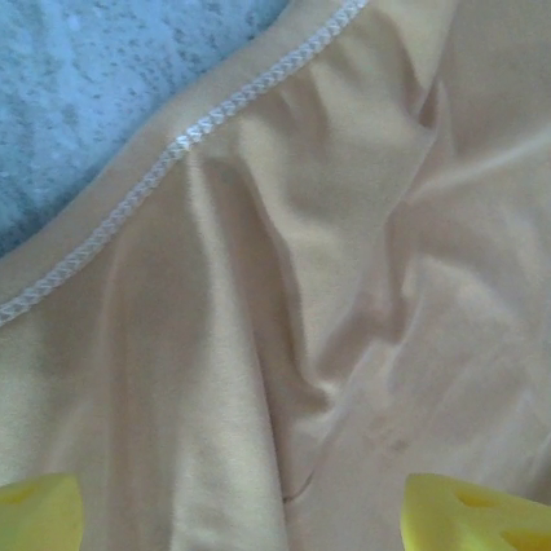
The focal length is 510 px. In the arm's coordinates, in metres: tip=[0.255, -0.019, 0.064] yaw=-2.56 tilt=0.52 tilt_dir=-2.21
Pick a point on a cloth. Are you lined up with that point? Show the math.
Cloth: at (349, 274)
Spot straight below the gripper: (148, 393)
Error right in the image ≈ 0.068 m
Error up in the image ≈ 0.026 m
Image right, in the arm's axes = (cos(yaw), sin(yaw)) = (cos(-2.56), sin(-2.56)) = (-0.836, -0.549)
Image up, in the arm's axes = (-sin(yaw), cos(yaw)) = (0.549, -0.836)
Move = error right × image right + error up × image up = 0.068 × (-0.836, -0.549) + 0.026 × (0.549, -0.836) = (-0.043, -0.059) m
Target = tip + move = (0.255, -0.019) + (-0.043, -0.059) = (0.212, -0.078) m
Length of the move = √((-0.043)² + (-0.059)²) = 0.073 m
Lined up (within 0.02 m)? 0.073 ≥ 0.02, so no
